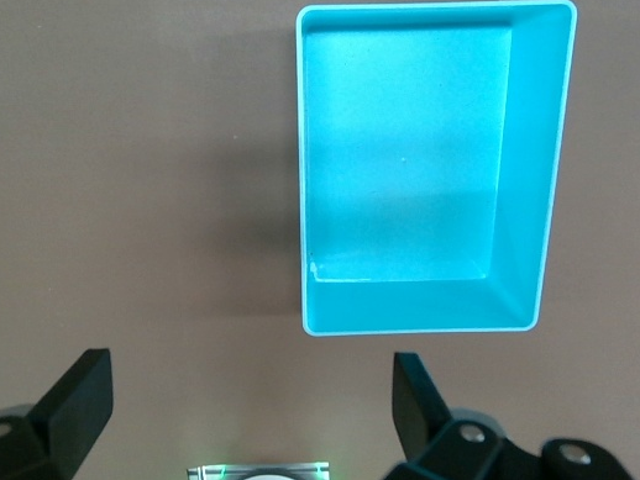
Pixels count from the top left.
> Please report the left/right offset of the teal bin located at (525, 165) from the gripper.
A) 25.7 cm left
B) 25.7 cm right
B
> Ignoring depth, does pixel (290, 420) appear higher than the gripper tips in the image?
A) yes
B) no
B
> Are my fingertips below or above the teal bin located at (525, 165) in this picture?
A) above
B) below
B
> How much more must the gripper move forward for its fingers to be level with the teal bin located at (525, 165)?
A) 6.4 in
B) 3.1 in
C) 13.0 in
C
